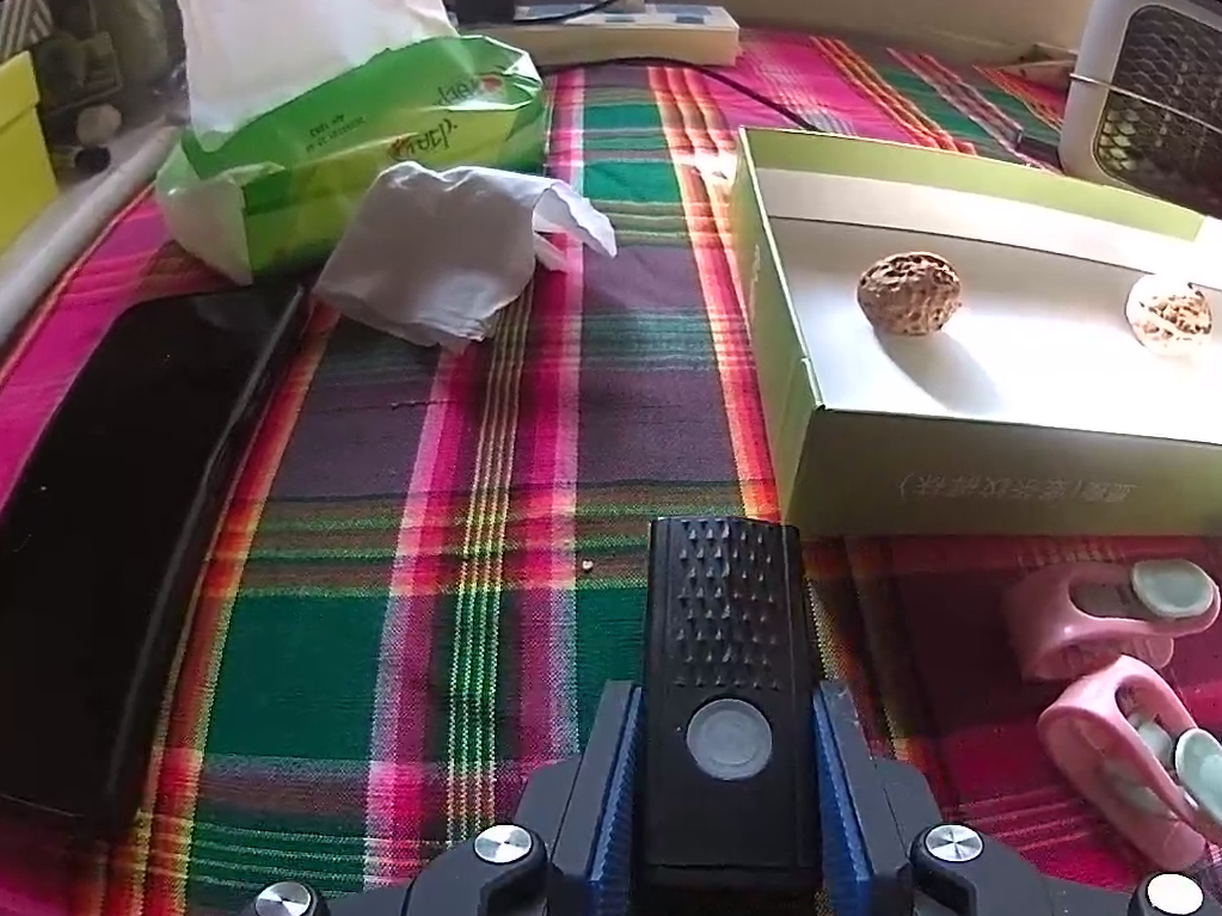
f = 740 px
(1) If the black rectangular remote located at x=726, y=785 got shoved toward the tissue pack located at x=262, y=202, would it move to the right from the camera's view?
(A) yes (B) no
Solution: B
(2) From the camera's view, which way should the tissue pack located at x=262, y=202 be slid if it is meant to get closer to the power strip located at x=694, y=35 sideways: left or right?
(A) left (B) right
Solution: B
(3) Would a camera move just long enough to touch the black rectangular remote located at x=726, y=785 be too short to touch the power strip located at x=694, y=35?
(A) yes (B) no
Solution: A
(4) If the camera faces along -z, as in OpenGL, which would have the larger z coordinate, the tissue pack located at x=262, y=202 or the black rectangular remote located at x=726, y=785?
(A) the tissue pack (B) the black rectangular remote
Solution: B
